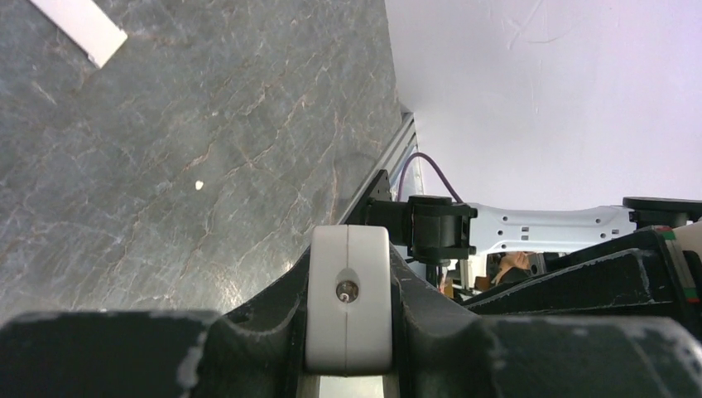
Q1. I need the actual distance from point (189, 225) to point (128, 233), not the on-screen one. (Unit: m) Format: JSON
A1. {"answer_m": 0.04}

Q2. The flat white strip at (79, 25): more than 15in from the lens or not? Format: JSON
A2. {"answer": false}

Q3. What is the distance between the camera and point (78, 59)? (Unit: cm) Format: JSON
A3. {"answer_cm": 18}

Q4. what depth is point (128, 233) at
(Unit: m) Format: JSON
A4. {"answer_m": 0.21}

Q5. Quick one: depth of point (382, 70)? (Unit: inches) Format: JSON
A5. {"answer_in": 23}

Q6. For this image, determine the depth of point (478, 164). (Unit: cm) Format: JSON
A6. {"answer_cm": 75}

